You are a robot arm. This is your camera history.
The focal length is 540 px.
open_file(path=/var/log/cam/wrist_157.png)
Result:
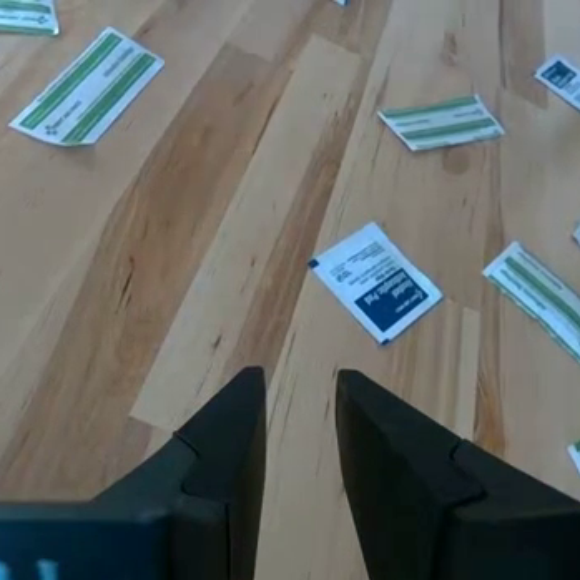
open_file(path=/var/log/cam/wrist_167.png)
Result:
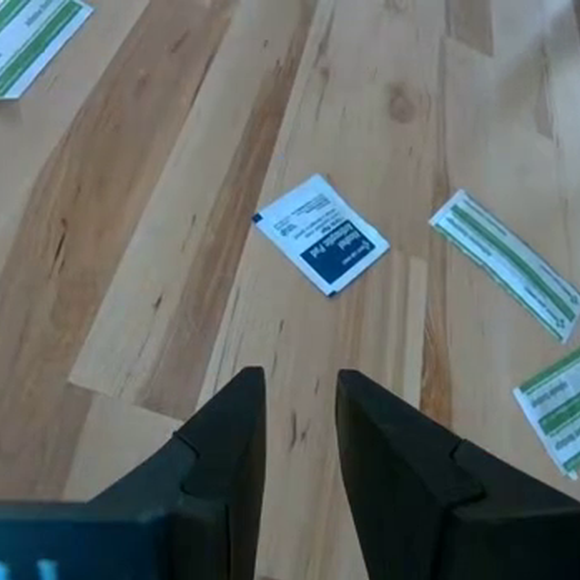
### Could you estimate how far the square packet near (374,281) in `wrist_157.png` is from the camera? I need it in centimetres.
About 25.1 cm

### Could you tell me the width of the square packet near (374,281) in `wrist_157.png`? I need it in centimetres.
About 5.1 cm

